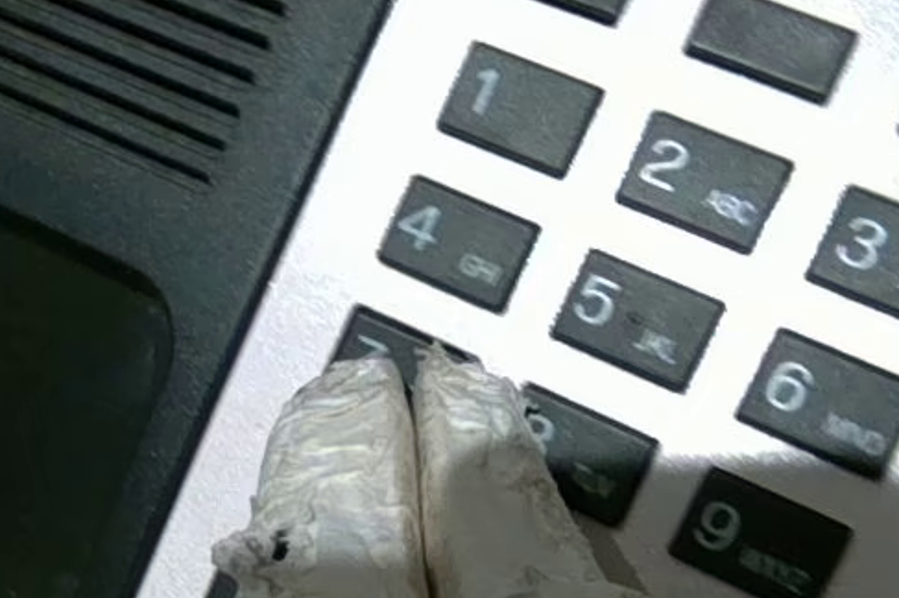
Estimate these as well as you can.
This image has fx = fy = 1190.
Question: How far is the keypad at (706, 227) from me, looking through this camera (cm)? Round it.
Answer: approx. 12cm

